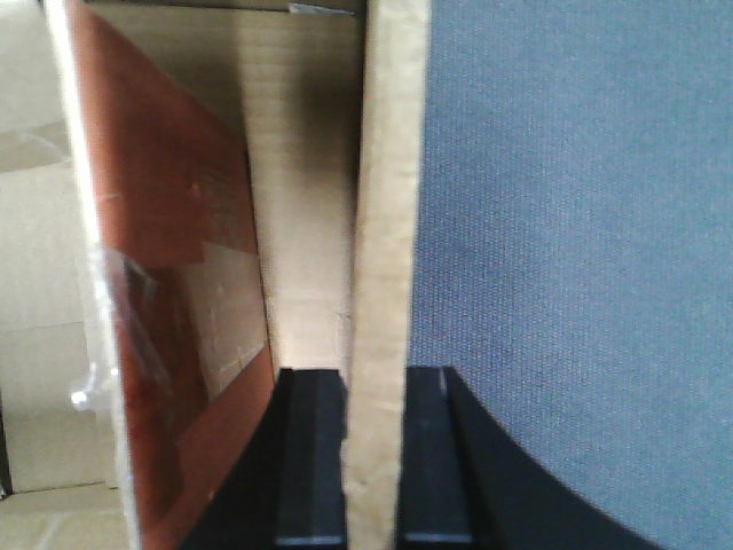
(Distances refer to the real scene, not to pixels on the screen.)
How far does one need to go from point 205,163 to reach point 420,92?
0.120 meters

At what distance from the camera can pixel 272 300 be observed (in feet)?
0.835

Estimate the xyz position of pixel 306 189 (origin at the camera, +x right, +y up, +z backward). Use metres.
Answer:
(-0.026, 0.030, -0.251)

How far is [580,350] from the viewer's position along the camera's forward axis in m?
0.274

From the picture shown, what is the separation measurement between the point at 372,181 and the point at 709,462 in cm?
28.2

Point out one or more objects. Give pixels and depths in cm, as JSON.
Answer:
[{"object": "orange panel", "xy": [160, 195], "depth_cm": 13.5}, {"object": "cardboard wall", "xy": [389, 173], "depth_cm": 7.5}]

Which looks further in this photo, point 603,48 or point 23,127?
point 603,48

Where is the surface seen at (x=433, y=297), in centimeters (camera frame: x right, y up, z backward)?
(3.3, -1.9, -27.3)

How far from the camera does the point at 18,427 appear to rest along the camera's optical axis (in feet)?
0.842

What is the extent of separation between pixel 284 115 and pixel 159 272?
0.136 metres

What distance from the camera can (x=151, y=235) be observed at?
0.127m

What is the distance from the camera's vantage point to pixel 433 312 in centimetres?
27.3

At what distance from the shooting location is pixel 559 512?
7.0cm

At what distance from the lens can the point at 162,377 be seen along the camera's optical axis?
124 mm

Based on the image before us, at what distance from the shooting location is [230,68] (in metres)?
0.248

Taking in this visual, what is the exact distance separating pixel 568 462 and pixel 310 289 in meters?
0.151

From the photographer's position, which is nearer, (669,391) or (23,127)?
(23,127)

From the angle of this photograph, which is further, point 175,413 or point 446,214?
point 446,214
